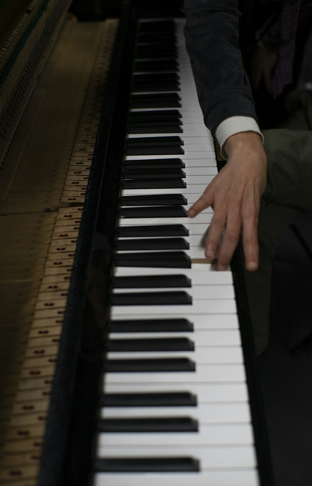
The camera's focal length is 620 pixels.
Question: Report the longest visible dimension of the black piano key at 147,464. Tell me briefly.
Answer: The actual length of the black piano key at 147,464 is close to 10.2cm.

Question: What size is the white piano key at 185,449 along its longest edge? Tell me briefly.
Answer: End to end, the white piano key at 185,449 spans about 15.7cm.

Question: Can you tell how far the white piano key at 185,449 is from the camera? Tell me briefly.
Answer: The white piano key at 185,449 lies at roughly 61.6cm from the camera.

